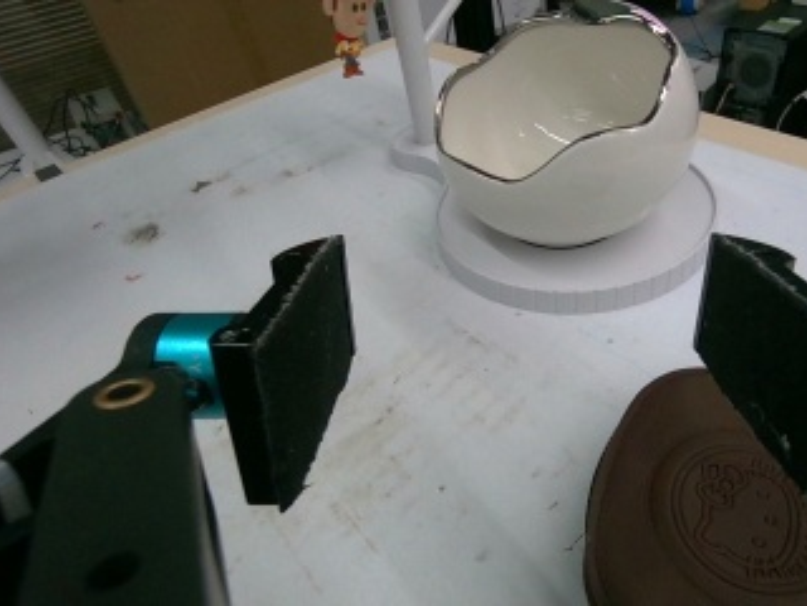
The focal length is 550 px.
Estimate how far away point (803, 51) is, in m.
1.362
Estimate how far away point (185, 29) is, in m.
1.692
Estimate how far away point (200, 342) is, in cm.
8.1
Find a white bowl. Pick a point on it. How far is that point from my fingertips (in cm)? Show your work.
Where the fingertips would meet: at (524, 334), depth ≈ 11.2 cm
White bowl: at (568, 112), depth ≈ 32.4 cm
Forward = object depth - fingertip depth = 32.4 - 11.2 = 21.2 cm
Right of the fingertips ≈ 4.3 cm
Down from the fingertips ≈ -11.9 cm
Distance = sqrt(forward^2 + right^2 + down^2) = sqrt(21.2^2 + 4.3^2 + (-11.9)^2) = 24.7 cm
